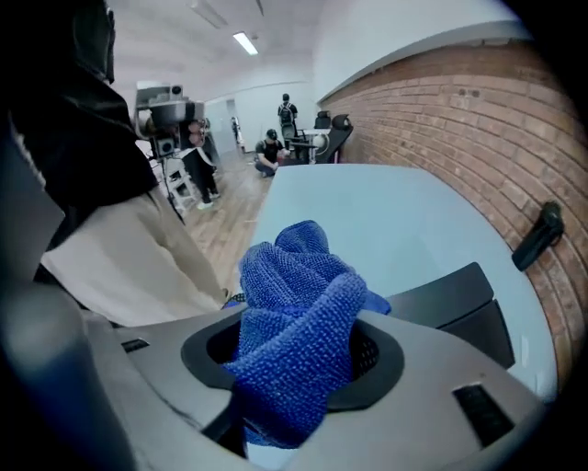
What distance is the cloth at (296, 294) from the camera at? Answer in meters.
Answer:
~0.077 meters
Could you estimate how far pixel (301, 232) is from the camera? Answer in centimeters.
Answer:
~10.8 centimeters
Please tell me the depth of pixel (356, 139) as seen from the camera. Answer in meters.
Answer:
~1.382 meters
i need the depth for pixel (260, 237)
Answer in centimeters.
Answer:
~26.7 centimeters
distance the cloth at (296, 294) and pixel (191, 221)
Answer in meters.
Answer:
~2.157 meters
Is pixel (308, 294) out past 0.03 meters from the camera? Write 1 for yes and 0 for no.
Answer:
1
